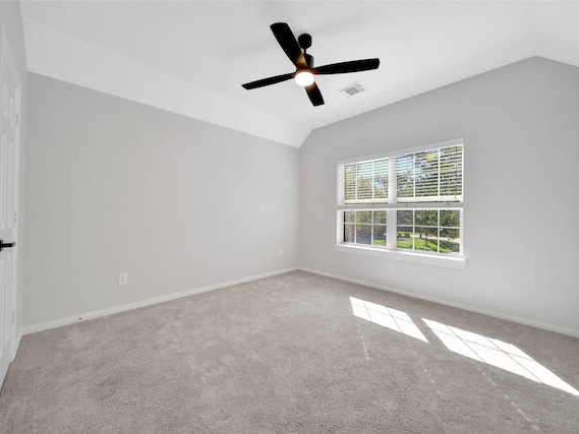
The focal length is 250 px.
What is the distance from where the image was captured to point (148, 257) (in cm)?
304

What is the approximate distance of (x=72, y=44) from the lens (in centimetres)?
233

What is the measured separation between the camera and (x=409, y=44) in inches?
90.9

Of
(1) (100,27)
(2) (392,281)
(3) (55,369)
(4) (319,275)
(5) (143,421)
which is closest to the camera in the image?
(5) (143,421)

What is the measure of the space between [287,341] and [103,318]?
202 centimetres

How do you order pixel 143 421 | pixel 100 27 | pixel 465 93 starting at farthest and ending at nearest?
pixel 465 93 → pixel 100 27 → pixel 143 421

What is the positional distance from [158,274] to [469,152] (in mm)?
4062

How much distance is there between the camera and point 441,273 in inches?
122

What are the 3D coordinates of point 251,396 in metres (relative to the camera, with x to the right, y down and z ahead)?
(-0.23, 1.13, 1.55)

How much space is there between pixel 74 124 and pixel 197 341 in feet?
8.27

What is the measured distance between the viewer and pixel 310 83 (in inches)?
92.7

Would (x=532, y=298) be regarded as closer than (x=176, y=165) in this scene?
Yes

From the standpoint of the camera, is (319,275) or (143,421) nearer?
(143,421)

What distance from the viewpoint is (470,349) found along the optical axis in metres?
2.08

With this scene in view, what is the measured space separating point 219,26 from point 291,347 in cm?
284

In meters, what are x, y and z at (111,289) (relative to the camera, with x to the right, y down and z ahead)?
(-2.00, 0.81, 2.78)

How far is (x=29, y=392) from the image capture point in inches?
61.9

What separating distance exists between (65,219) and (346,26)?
3247mm

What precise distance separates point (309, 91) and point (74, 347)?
3.17m

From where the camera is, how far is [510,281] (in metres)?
2.62

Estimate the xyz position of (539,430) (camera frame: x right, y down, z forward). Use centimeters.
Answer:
(134, 115, 131)

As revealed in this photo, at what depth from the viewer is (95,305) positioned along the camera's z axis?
2.68m

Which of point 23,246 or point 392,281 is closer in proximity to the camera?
point 23,246
